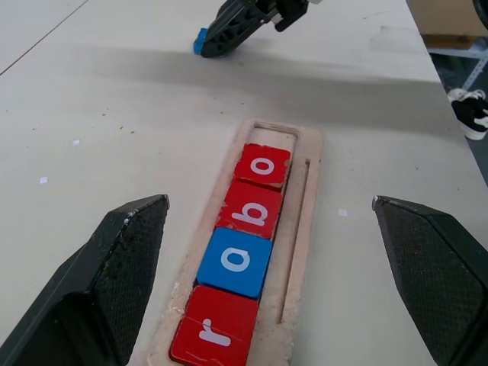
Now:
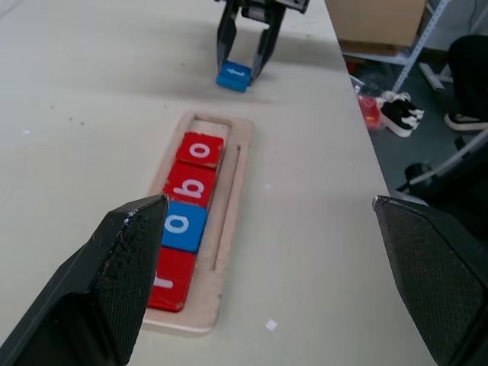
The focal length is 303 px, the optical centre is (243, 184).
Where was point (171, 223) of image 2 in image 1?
[229, 257]
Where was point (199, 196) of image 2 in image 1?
[262, 224]
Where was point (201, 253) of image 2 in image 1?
[265, 299]
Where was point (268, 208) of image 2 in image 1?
[345, 241]
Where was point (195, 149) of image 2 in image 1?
[257, 165]
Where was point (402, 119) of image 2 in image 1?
[475, 120]
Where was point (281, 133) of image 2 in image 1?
[358, 145]
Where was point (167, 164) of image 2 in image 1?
[223, 181]
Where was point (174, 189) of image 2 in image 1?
[232, 214]
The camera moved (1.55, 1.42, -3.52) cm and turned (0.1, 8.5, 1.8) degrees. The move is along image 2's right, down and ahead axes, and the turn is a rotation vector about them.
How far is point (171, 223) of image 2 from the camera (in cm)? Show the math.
Same point in image 1: (229, 257)
Lens distortion: small
With the camera's turn undone = (229, 257) rotated by (-0.1, -8.5, -1.8) degrees = (186, 260)
Disparity in y = 260 - 223 = 37 px
Pixels from centre = 260 - 184 = 76 px
Depth = (focal length × move down - pixels from centre × move ahead) / disparity = (303 × 1.42 - 76 × (-3.52)) / 37 = (430.26 - (-267.52)) / 37 = 697.78 / 37 = 18.9 cm
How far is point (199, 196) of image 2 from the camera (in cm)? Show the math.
Same point in image 1: (262, 224)
Lens distortion: small
With the camera's turn undone = (262, 224) rotated by (-0.1, -8.5, -1.8) degrees = (218, 225)
Disparity in y = 225 - 196 = 29 px
Pixels from centre = 225 - 184 = 41 px
Depth = (focal length × move down - pixels from centre × move ahead) / disparity = (303 × 1.42 - 41 × (-3.52)) / 29 = (430.26 - (-144.32)) / 29 = 574.58 / 29 = 19.8 cm
